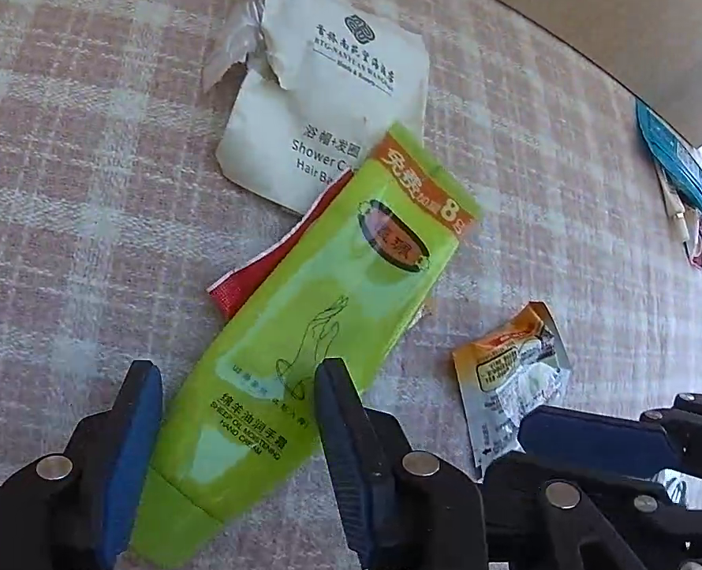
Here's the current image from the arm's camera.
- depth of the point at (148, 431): 9.7 cm
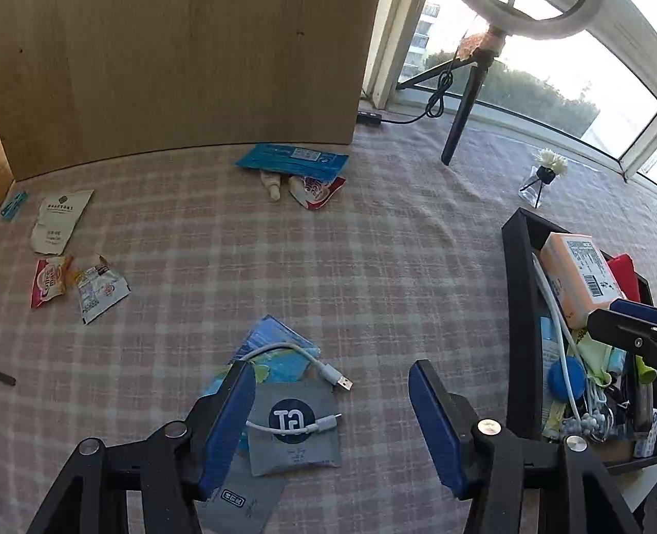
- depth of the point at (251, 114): 36.7 cm
